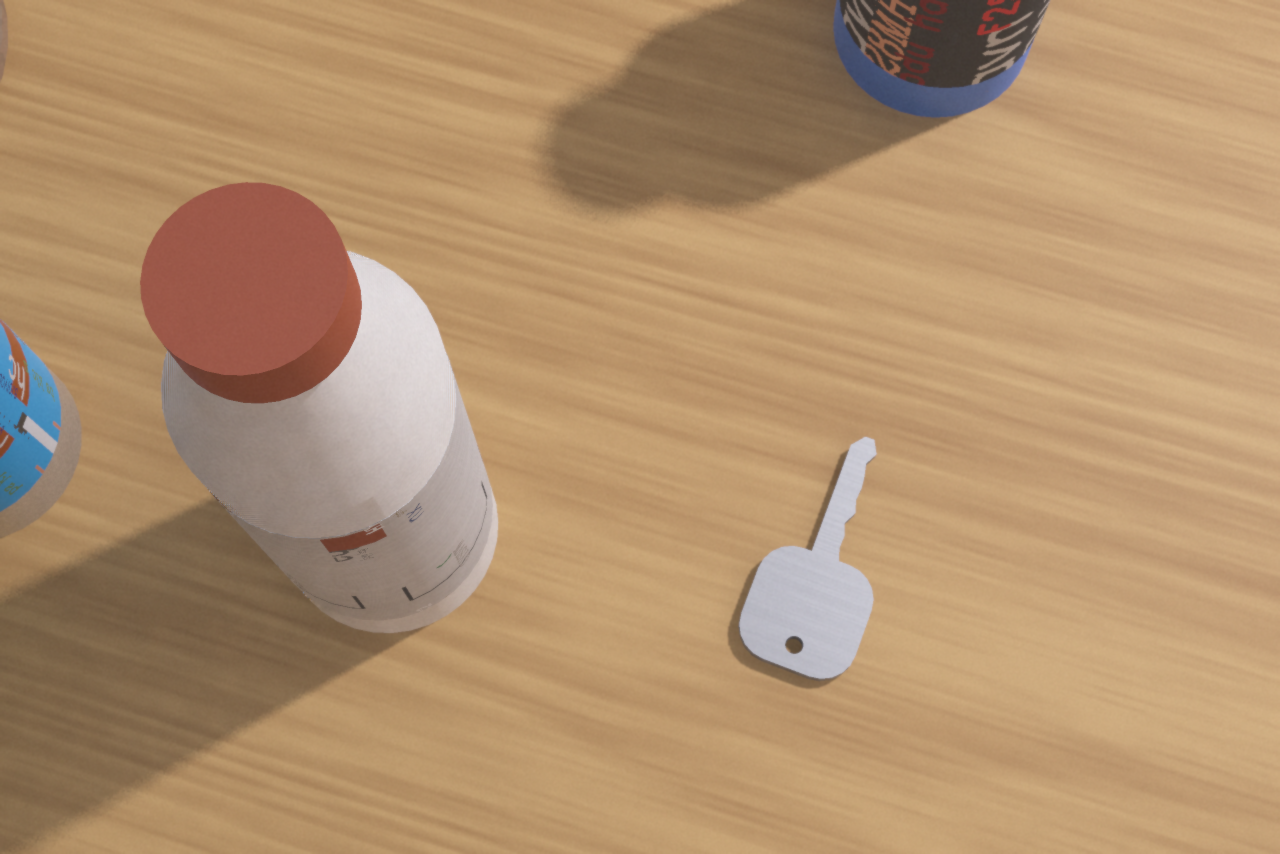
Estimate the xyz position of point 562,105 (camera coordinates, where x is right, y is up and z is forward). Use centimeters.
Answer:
(-1.9, 7.8, 43.0)

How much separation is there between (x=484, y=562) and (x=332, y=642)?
38 mm

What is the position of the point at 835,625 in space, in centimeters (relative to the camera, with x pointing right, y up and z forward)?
(4.3, -4.3, 38.8)

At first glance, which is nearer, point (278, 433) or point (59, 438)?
point (278, 433)

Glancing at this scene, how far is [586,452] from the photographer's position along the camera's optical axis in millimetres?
404

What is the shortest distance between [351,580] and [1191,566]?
18.6 centimetres

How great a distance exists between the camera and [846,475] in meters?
0.398

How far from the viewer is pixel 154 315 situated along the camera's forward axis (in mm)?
255

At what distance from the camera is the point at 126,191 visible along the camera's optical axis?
42.4 centimetres

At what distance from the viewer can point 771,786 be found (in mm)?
381

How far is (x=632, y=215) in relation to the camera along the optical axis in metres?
0.421

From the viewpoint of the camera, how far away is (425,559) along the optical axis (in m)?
0.345

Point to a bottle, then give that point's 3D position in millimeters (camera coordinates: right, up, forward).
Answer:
[318, 407], at (-49, 3, 273)

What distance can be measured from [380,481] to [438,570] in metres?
0.068

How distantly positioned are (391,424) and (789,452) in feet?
0.455

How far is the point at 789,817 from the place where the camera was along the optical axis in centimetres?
38.0

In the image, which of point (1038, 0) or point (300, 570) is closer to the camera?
point (300, 570)

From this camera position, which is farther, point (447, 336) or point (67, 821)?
point (447, 336)
